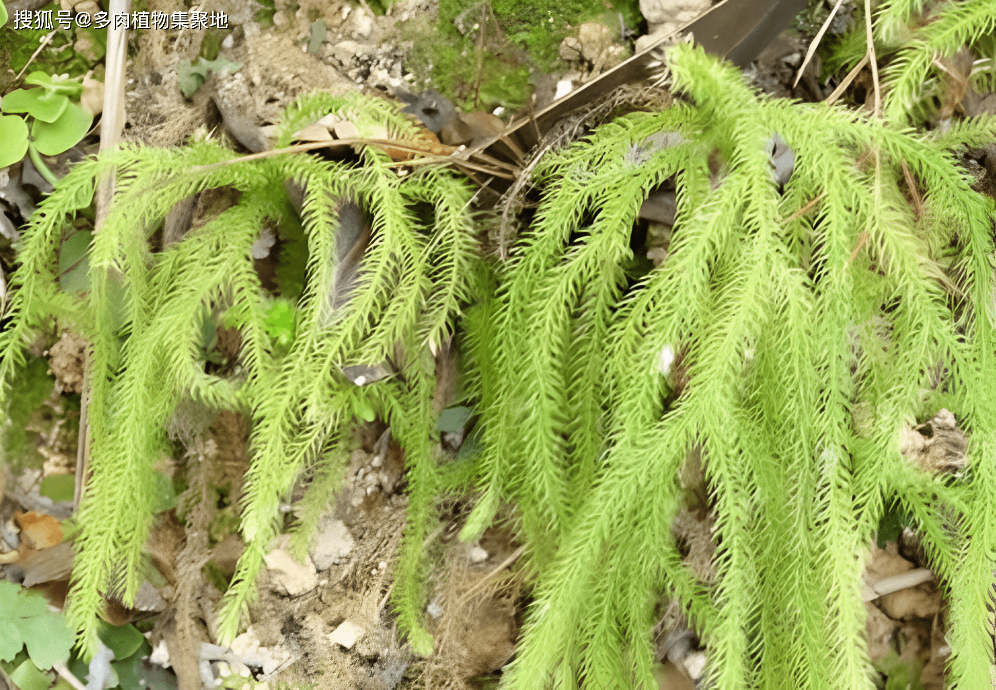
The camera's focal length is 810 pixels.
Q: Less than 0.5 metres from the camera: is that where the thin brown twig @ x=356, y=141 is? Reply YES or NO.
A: YES
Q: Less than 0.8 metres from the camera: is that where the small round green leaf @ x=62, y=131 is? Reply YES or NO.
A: YES
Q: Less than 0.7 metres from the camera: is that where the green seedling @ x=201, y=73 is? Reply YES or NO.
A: YES
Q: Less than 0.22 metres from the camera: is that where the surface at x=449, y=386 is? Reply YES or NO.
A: NO
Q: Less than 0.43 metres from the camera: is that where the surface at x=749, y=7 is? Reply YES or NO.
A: YES
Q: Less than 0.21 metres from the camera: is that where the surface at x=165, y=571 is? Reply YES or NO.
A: NO
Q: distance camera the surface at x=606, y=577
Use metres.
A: 0.305 metres
